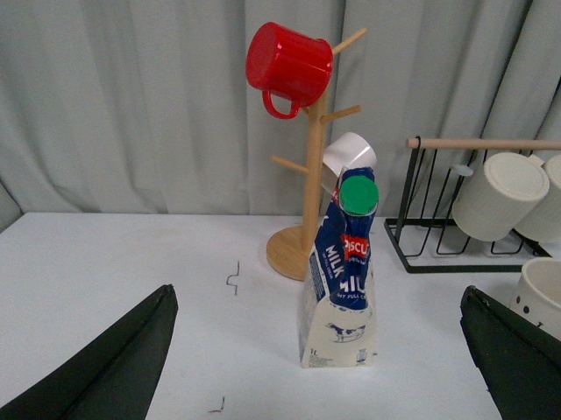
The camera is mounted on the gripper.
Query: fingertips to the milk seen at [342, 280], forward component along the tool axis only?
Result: 0.122 m
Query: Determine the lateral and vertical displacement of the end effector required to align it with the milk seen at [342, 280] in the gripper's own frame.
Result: 0.037 m to the right and 0.101 m down
